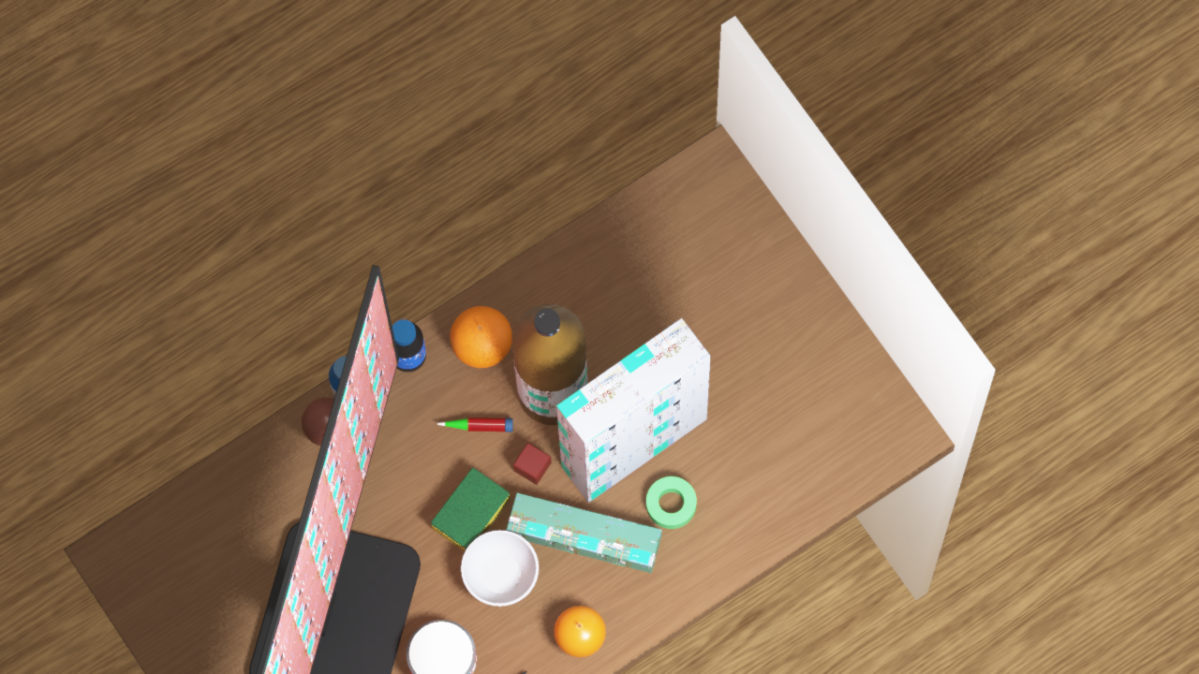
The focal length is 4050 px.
Q: Estimate depth: the cube at (532, 463).
A: 5.00 m
Q: The bowl at (499, 568) — depth?
A: 5.00 m
Q: What depth does the camera see the bottle at (409, 345) at?
A: 4.99 m
Q: Next: the box at (584, 533) or the surface at (176, 128), which is closer to the camera?
A: the box at (584, 533)
Q: What is the depth value of the surface at (1101, 359)?
A: 5.95 m
Q: Depth estimate for the surface at (144, 364), please.
A: 5.96 m
